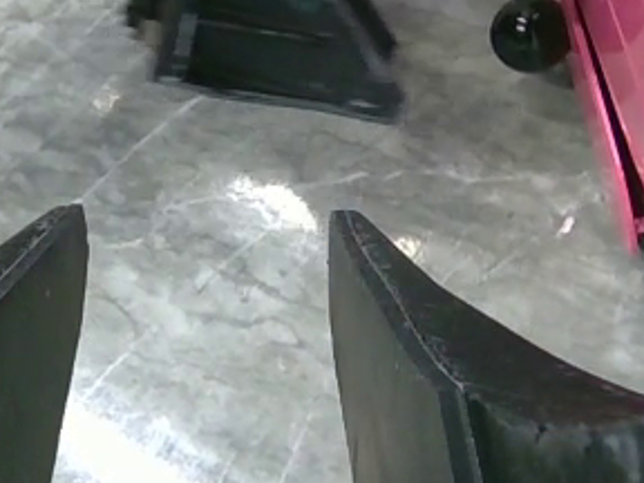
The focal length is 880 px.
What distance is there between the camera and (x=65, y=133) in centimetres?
42.5

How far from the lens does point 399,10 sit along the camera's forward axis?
1.293 ft

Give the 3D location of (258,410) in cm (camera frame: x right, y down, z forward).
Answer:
(-2.7, 6.8, 36.9)

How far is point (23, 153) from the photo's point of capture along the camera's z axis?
1.405ft

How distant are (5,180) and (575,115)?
0.883ft

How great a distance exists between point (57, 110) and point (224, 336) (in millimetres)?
148

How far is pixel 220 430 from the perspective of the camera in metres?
0.371

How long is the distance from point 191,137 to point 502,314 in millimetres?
159

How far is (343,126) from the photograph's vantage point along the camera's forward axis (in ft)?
1.272

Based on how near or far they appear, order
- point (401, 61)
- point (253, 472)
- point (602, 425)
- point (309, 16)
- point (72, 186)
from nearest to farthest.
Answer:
point (602, 425) < point (309, 16) < point (253, 472) < point (401, 61) < point (72, 186)

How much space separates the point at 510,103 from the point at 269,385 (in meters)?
0.153

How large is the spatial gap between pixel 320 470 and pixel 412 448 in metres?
0.285

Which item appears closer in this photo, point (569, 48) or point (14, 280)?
point (14, 280)

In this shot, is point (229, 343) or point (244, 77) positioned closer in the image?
point (244, 77)

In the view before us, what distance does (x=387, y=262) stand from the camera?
0.117 m

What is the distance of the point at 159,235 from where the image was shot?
398mm

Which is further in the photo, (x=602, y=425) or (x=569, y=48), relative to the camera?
(x=569, y=48)

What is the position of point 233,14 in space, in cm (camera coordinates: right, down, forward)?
(-2.9, -7.5, 28.3)

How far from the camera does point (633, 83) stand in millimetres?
249

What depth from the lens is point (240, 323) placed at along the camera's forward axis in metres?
0.379

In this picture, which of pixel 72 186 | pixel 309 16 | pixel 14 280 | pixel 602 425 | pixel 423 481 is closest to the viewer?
pixel 602 425

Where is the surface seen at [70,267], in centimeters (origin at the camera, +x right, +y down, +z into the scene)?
(-3.9, 0.4, 13.6)

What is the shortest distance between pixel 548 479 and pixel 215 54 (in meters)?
0.256
